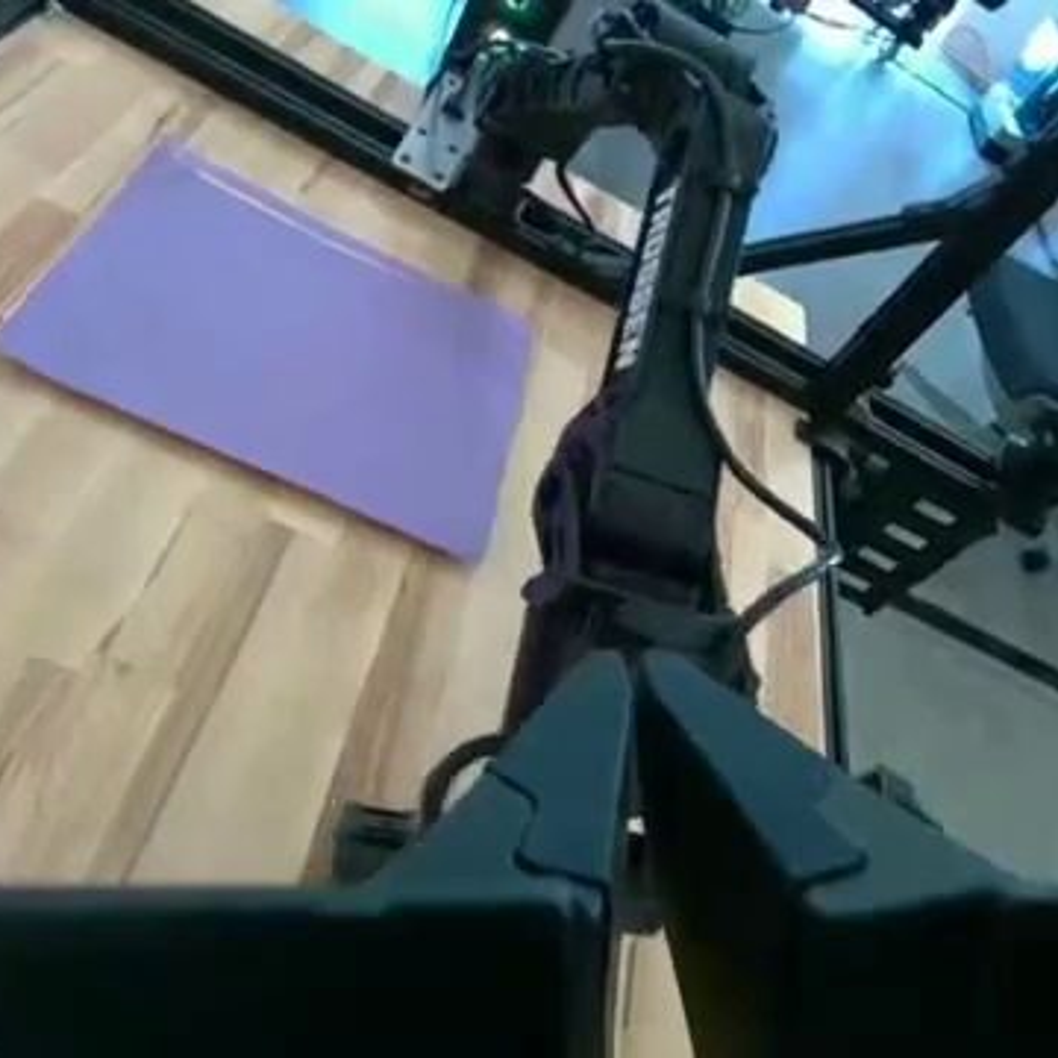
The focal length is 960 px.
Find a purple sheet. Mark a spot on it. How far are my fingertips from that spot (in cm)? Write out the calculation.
Where the fingertips would meet: at (638, 705), depth ~ 11.0 cm
Purple sheet: at (221, 318), depth ~ 63.7 cm
Ahead = object depth - fingertip depth = 63.7 - 11.0 = 52.7 cm
Right of the fingertips ~ -23.0 cm
Down from the fingertips ~ -16.7 cm
Distance = sqrt(ahead**2 + right**2 + down**2) = sqrt(52.7**2 + (-23.0)**2 + (-16.7)**2) = 59.9 cm
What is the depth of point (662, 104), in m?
0.477
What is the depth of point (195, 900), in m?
0.034
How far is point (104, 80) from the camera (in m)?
0.728
